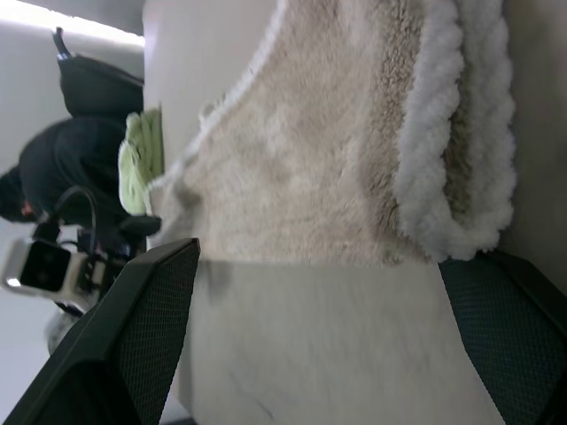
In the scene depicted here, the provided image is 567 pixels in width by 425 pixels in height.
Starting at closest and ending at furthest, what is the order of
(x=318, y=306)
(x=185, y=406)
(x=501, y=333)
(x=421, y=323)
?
(x=501, y=333), (x=421, y=323), (x=318, y=306), (x=185, y=406)

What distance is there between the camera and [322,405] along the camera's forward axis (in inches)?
6.43

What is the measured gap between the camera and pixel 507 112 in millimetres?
78

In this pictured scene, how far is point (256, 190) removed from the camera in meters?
0.193

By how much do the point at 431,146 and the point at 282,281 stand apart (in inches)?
5.37

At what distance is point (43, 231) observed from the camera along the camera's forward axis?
1.002ft

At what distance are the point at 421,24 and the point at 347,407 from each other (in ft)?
0.472

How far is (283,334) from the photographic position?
19.3cm

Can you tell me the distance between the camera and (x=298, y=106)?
0.493ft

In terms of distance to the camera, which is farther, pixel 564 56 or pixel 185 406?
pixel 185 406

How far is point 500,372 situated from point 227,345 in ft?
0.721

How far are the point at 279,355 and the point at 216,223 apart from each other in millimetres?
105

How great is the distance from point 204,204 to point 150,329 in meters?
0.220

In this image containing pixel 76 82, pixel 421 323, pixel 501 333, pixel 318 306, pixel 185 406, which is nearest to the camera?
pixel 501 333

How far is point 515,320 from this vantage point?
6.6cm

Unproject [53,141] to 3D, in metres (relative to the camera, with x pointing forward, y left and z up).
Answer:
(0.912, 0.598, 0.191)

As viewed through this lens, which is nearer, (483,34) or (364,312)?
(483,34)

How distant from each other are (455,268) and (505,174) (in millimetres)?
24

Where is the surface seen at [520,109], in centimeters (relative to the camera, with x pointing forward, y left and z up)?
(8.0, -5.6, 2.4)

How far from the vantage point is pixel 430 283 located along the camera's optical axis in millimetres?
110

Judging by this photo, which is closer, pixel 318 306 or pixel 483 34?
pixel 483 34

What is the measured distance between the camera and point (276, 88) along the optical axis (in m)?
0.169

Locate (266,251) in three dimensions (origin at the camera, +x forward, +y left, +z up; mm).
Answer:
(189, 7, -21)
